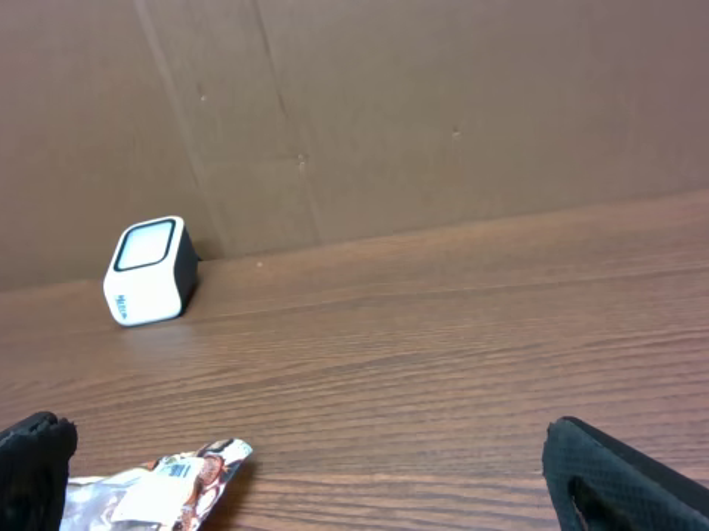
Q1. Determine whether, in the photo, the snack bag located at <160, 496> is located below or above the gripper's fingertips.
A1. below

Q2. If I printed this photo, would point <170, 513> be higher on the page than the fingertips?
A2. no

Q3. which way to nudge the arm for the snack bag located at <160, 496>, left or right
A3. left

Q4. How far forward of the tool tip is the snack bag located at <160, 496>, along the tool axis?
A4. about 5.2 in

